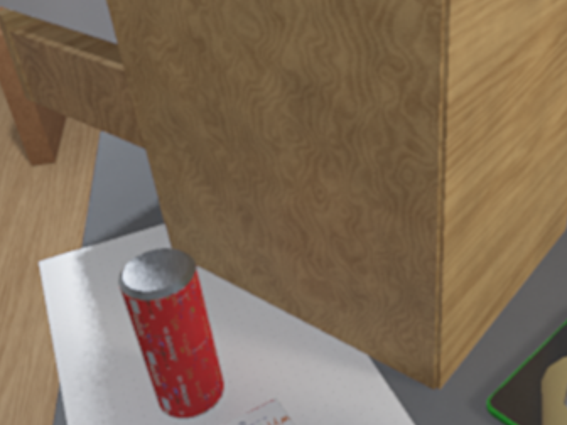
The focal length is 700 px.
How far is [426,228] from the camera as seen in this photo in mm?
461

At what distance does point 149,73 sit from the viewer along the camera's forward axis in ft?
1.94

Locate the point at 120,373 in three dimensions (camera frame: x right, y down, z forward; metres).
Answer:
(-0.134, 0.134, 0.607)

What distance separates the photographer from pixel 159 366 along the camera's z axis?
1.712ft

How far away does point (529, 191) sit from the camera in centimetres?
56.1

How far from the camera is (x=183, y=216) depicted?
2.221 feet

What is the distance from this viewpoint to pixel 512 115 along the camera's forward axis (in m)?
0.48

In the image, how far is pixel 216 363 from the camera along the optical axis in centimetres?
55.1

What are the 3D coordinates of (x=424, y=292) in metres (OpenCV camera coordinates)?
(0.101, 0.058, 0.496)

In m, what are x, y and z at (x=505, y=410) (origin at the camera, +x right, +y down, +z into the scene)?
(0.167, 0.150, 0.514)

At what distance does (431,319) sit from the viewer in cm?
50.6

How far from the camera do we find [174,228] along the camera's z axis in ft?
2.30
